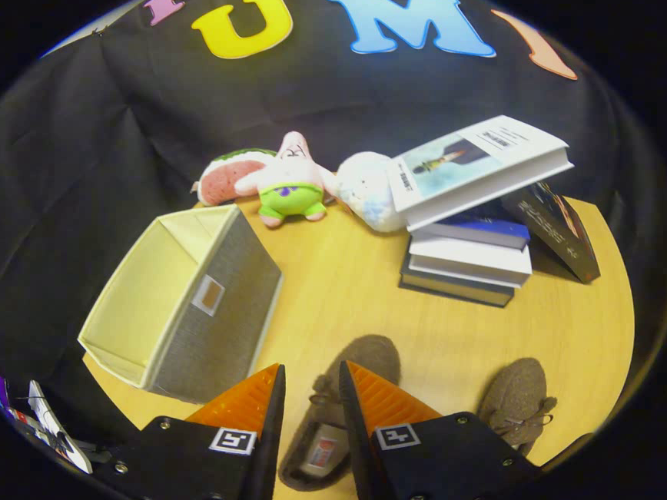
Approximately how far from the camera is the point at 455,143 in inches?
12.55

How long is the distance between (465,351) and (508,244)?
16.3cm

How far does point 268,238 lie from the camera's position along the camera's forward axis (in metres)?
0.52

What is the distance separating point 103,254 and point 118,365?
0.78m

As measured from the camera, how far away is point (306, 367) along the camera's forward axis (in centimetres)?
29.6

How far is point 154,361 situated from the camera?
0.526 feet

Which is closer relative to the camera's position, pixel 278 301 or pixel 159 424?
pixel 159 424

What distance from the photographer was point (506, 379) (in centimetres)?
19.4

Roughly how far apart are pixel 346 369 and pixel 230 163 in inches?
24.17

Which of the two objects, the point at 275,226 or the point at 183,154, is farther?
the point at 183,154

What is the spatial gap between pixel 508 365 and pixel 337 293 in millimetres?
279

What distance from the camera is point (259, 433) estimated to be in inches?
2.58

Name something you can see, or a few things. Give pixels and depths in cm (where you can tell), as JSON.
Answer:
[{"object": "storage box", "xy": [177, 302]}, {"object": "tabletop", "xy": [346, 286], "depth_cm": 38.6}]

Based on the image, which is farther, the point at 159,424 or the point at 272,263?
the point at 272,263

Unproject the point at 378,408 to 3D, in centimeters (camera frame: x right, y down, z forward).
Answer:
(2.1, 7.7, 8.7)

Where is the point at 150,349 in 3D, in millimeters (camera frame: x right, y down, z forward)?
(-303, 189, 310)

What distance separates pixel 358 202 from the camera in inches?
16.61

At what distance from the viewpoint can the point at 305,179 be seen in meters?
0.47
